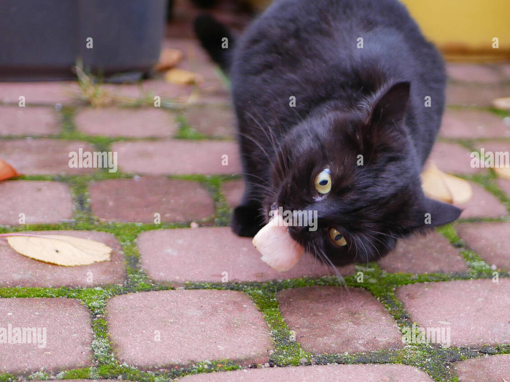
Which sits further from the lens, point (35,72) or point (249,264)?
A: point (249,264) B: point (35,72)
B
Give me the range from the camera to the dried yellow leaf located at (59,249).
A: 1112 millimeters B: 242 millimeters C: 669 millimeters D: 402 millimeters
C
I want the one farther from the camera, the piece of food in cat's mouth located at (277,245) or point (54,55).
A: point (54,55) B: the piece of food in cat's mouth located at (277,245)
A
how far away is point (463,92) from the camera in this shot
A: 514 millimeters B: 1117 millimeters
B
